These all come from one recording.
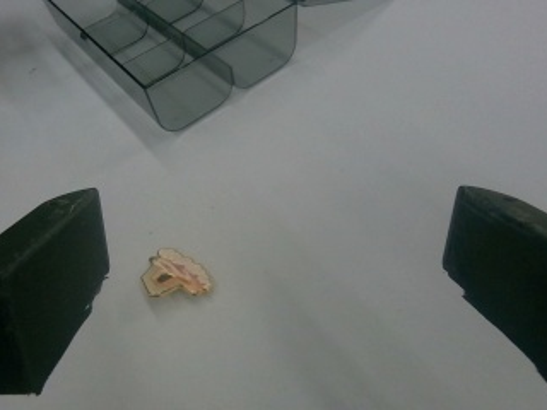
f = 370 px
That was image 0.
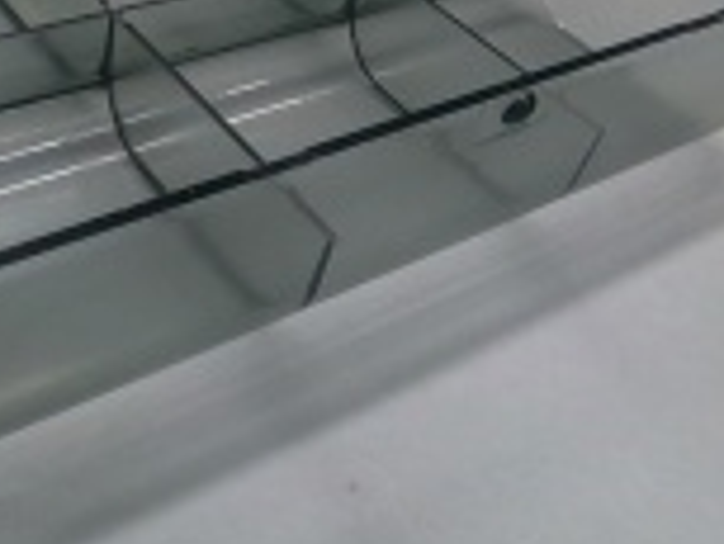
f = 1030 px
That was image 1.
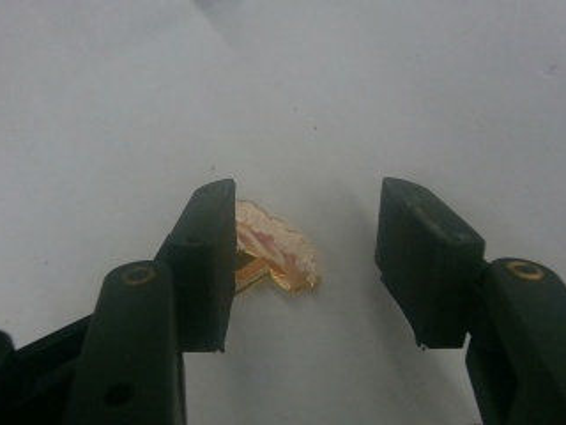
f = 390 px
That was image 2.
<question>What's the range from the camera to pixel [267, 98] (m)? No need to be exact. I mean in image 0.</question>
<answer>0.26</answer>
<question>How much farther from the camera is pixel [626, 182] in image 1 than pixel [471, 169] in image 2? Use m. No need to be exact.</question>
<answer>0.10</answer>
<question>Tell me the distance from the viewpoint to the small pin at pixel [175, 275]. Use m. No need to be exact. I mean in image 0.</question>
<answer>0.18</answer>
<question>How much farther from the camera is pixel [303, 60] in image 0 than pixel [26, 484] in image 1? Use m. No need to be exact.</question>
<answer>0.15</answer>
